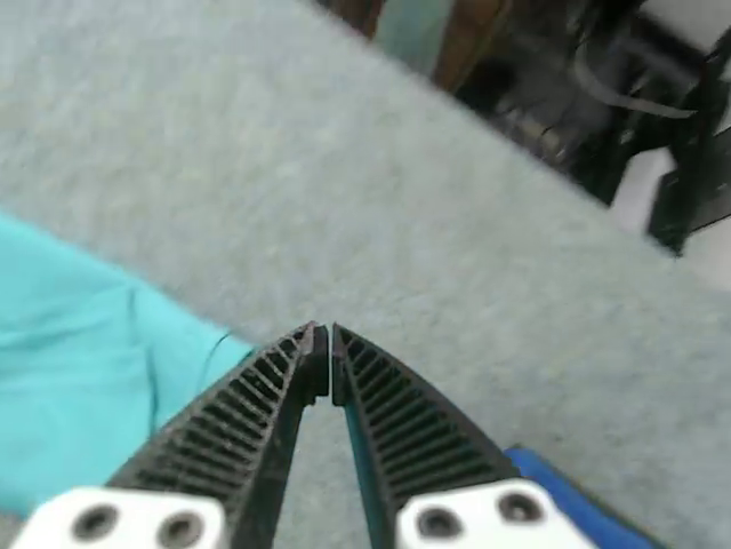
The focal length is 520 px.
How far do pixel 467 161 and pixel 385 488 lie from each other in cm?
30.5

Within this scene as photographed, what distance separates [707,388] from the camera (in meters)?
0.344

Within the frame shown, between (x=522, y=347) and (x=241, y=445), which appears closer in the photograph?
(x=241, y=445)

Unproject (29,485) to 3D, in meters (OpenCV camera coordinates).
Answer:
(-0.158, 0.104, 0.249)

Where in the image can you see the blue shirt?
(560, 487)

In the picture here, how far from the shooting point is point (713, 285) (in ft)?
1.216

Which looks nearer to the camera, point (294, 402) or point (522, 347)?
point (294, 402)

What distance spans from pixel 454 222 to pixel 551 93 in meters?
1.295

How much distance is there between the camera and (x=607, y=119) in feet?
4.800

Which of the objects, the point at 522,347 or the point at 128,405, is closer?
the point at 128,405

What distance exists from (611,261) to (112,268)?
31.8 centimetres

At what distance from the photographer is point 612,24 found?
1.549 metres

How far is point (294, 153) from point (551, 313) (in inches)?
7.69

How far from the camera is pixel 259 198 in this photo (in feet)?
1.049

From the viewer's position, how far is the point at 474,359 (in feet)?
1.037

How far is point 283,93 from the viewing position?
346 mm

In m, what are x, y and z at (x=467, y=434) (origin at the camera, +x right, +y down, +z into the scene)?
(0.019, 0.029, 0.092)

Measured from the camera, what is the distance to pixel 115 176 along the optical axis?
306mm
